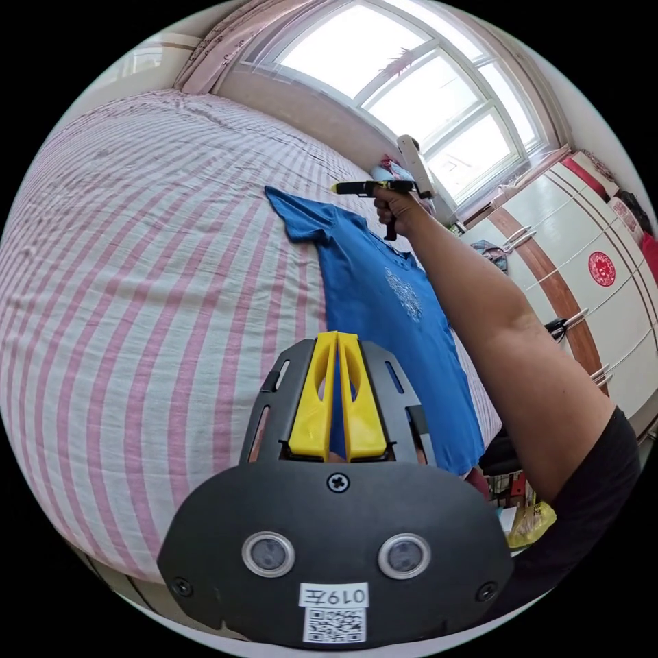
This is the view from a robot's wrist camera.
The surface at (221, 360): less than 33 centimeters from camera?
yes
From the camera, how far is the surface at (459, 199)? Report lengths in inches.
97 inches
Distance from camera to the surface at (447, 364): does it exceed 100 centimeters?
no
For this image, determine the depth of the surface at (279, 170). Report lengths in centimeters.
55 centimeters
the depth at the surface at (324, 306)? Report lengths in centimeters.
37 centimeters
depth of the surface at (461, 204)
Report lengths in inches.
96 inches
